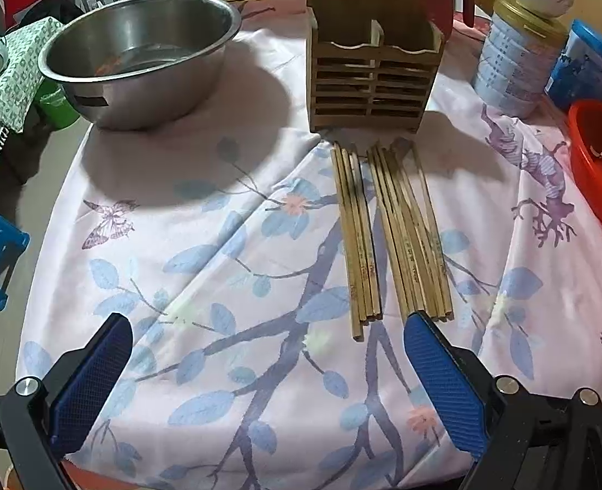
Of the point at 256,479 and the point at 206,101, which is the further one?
the point at 206,101

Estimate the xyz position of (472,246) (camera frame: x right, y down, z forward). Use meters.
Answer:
(0.180, 0.004, 0.320)

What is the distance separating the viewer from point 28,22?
129.3 centimetres

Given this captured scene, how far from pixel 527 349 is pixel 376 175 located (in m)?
0.247

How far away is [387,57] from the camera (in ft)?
0.991

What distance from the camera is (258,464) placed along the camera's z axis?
0.214m

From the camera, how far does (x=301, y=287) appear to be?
11.55 inches

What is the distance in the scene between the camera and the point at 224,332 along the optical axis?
269mm

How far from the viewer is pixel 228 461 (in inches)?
8.37

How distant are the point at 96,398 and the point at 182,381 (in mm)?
182

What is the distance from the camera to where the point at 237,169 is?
0.356m

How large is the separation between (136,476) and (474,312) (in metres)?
0.331

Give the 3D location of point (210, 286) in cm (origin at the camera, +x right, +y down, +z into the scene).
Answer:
(-8.0, 3.7, 28.9)

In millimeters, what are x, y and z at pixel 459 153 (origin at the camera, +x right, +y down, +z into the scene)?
(205, -113, 385)

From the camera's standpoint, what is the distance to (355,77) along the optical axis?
1.074 feet

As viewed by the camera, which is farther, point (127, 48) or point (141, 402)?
point (127, 48)

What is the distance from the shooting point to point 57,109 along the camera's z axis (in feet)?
4.393

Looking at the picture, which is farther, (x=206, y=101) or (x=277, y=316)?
(x=206, y=101)

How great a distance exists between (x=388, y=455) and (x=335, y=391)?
0.231 feet

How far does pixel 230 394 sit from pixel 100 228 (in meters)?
0.217

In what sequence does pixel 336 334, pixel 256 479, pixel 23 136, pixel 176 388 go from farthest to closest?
pixel 23 136
pixel 336 334
pixel 176 388
pixel 256 479

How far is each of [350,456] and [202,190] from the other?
0.945 ft

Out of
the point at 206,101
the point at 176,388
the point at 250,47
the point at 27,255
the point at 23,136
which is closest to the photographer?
the point at 176,388
